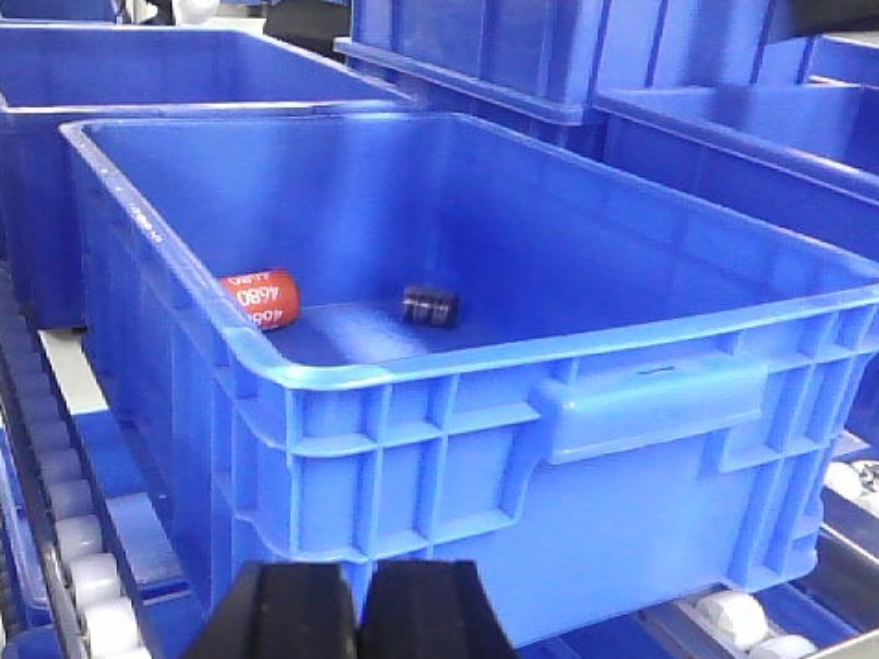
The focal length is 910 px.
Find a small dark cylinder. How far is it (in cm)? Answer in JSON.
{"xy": [428, 304], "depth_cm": 74.5}
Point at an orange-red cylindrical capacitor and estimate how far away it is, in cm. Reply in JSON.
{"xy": [261, 297], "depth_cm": 69.7}
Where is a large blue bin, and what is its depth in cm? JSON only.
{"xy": [548, 393], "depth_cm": 33.7}
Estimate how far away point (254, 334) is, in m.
0.326
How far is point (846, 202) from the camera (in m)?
0.611
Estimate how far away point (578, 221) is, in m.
0.617
